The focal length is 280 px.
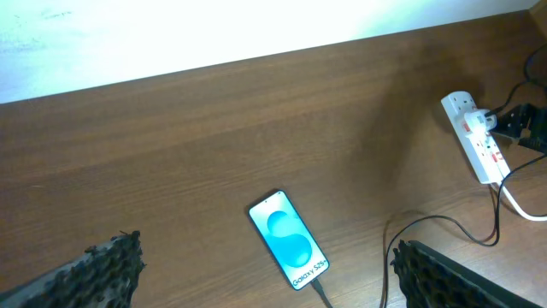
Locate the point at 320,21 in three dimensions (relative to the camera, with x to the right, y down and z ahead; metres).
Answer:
(0.092, -0.263, 0.547)

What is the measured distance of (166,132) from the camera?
20.11 inches

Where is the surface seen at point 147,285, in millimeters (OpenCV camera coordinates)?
(-199, 205, 433)

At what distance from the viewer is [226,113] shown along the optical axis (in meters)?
0.541

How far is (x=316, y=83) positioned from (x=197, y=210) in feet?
1.159

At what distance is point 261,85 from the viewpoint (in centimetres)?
57.1

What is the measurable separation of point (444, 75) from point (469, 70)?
77mm

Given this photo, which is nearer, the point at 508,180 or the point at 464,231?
the point at 464,231

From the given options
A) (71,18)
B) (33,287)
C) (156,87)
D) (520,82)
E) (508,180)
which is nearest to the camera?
(33,287)

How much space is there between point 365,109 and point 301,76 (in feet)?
0.508

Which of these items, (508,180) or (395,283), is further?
(508,180)

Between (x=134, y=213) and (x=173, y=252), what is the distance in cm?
9.2

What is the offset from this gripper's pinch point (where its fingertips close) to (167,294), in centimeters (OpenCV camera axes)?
(-16.7, 18.6, 33.8)

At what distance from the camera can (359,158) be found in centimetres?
55.6

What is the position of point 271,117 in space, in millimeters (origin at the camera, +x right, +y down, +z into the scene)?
(-6, -73, 553)

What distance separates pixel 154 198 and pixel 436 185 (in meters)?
0.546

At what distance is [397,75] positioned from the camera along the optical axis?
25.02 inches

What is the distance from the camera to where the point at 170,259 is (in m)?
0.449

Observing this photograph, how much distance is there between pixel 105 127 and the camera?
0.496 m

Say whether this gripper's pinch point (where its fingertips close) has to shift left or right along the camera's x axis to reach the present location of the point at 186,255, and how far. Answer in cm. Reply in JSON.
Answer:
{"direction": "left", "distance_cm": 14.3}

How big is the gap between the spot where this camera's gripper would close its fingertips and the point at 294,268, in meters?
0.406

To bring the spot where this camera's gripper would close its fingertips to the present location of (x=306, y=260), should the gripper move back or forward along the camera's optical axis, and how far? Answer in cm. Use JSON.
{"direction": "forward", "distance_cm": 37.7}

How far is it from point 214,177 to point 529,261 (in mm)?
644

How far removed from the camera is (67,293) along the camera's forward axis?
2.51 inches

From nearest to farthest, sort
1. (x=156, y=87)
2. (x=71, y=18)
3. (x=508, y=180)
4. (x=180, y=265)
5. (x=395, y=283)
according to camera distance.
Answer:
(x=71, y=18) < (x=180, y=265) < (x=395, y=283) < (x=156, y=87) < (x=508, y=180)

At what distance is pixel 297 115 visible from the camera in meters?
0.564

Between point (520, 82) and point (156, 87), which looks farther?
point (520, 82)
